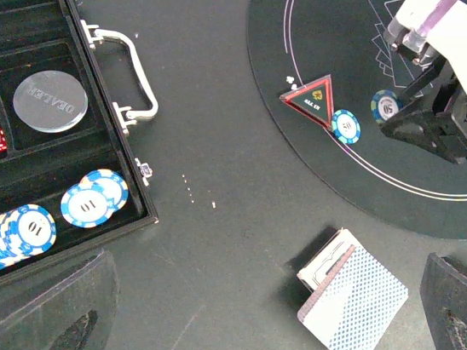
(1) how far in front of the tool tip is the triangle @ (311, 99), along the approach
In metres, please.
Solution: about 0.298m
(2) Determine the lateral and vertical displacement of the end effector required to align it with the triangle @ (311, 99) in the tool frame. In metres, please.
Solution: right by 0.044m, down by 0.031m
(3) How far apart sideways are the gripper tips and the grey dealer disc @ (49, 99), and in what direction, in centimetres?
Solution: left by 20.6cm
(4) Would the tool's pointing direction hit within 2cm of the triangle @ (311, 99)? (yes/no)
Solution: no
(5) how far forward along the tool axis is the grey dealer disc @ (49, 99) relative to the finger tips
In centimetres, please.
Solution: about 22.7cm
